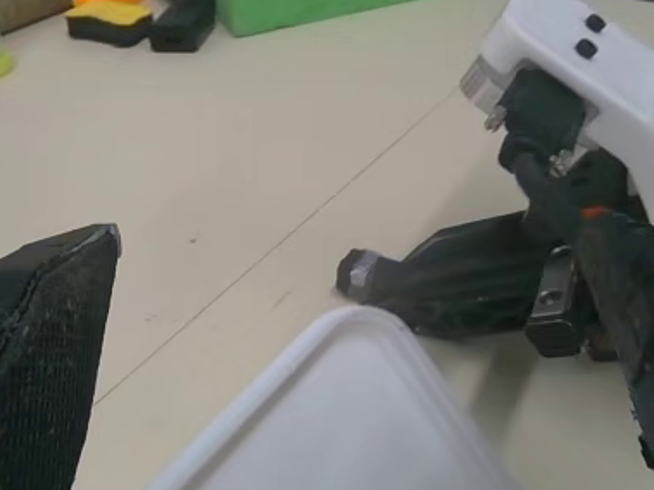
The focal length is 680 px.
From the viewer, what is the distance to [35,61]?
1.764 ft

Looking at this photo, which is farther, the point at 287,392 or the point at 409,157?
the point at 409,157

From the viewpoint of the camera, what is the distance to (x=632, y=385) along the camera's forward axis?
9.1 centimetres

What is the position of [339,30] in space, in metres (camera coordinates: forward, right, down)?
(0.547, 0.010, -0.176)

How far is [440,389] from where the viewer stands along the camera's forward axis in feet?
0.530

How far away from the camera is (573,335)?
0.181m

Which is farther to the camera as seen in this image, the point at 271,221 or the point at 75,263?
the point at 271,221

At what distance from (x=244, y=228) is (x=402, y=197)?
0.267 feet

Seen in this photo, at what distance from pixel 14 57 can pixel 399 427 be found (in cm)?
51.6

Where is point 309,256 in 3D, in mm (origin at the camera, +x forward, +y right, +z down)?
(313, -8, 5)

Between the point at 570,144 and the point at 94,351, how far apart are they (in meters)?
0.117

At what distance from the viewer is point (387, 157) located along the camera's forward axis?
0.377 m

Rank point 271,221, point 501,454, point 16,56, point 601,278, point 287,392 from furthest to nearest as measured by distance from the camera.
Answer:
1. point 16,56
2. point 271,221
3. point 501,454
4. point 287,392
5. point 601,278

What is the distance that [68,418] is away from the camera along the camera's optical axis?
0.264 ft

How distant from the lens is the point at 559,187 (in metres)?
0.163

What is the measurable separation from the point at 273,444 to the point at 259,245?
186 millimetres

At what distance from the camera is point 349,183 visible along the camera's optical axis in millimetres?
358

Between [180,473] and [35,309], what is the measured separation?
2.66 inches

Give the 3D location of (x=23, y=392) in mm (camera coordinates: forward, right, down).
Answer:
(68, -30, 15)

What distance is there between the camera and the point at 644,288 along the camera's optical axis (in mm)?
86

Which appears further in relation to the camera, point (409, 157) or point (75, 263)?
point (409, 157)

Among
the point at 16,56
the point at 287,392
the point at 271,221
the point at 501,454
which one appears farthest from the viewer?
the point at 16,56

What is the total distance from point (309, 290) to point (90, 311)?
0.675 ft
